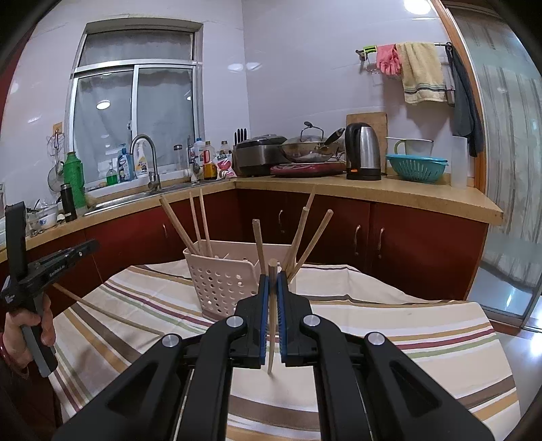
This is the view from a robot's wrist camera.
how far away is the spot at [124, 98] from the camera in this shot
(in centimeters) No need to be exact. Roughly 105 centimeters from the viewpoint.
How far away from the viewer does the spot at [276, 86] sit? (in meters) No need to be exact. Estimated at 1.35 meters.
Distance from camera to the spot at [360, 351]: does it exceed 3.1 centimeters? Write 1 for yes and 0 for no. 1
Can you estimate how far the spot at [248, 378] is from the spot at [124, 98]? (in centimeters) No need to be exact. It's about 183 centimeters.
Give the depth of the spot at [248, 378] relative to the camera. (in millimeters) Roughly 241 millimeters.
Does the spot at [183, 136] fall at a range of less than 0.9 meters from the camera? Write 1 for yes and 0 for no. 0
